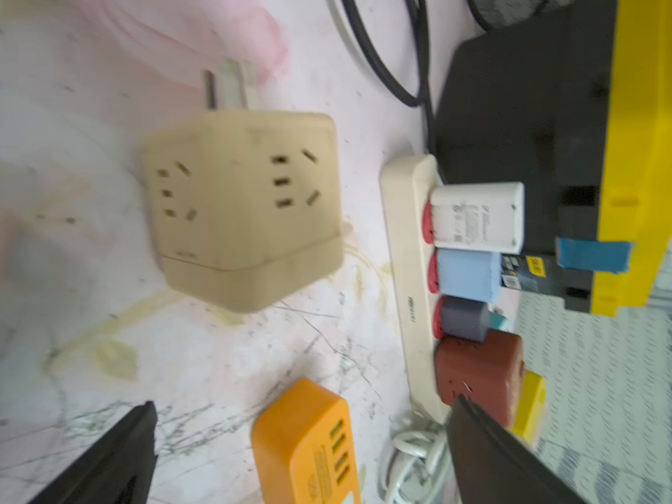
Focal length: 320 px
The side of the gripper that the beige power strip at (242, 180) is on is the left.
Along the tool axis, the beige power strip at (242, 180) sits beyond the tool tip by 29 millimetres.
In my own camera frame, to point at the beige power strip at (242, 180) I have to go up.
